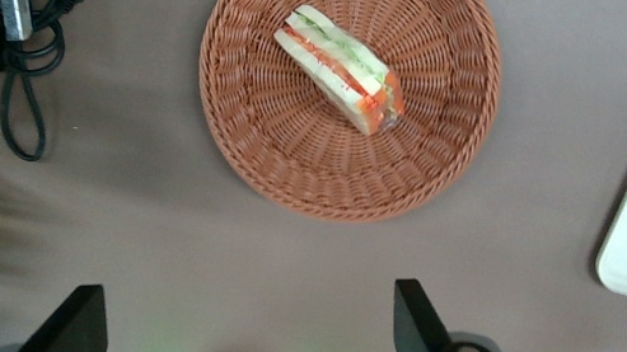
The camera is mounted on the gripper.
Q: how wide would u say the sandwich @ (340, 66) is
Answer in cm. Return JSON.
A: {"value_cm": 5.3}
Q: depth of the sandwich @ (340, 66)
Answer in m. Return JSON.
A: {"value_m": 0.432}
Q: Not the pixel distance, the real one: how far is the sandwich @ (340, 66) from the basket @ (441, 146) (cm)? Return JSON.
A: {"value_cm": 15.8}
